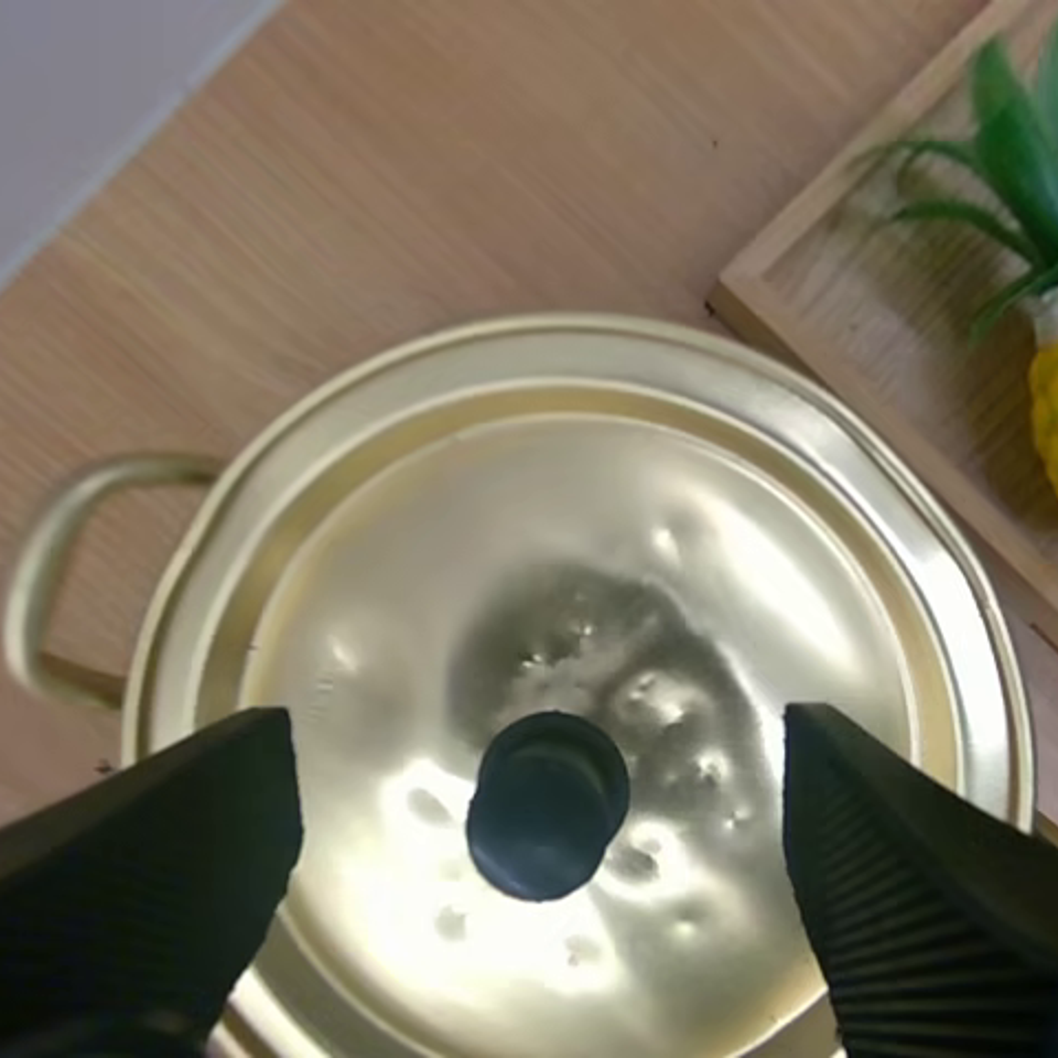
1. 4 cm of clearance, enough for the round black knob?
yes
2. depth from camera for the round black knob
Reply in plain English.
I'd estimate 13.6 cm.
